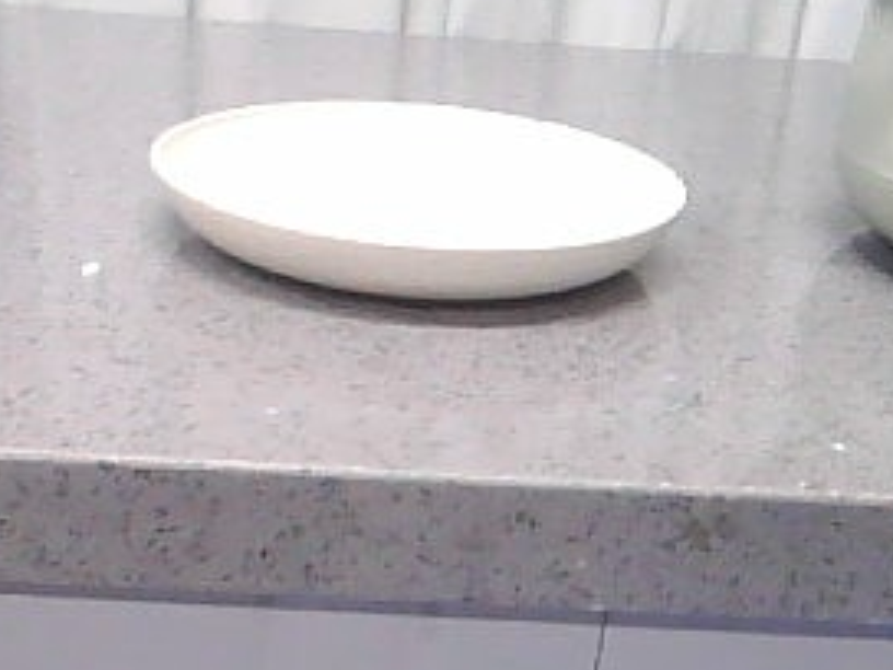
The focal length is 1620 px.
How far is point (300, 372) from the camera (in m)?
0.486
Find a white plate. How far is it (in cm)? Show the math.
Location: (379, 198)
Endpoints: (172, 200), (684, 200)
Apparent size = 684 - 172 = 512 px
True size: about 18.4 cm
Distance = focal length * true size / apparent size = 1620 * 18.4 / 512 = 58.2 cm
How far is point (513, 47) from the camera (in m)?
0.982
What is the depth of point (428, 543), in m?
0.437
